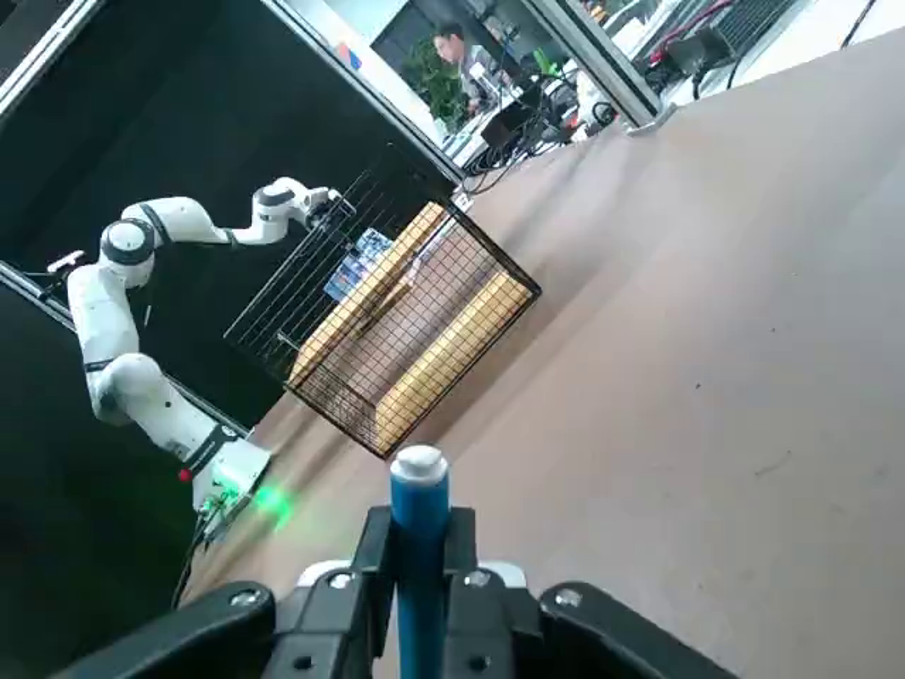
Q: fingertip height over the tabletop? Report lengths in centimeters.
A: 16.6
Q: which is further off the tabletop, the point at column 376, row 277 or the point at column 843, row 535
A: point at column 376, row 277
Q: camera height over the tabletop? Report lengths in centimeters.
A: 23.9
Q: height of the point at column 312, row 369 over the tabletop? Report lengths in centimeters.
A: 14.7
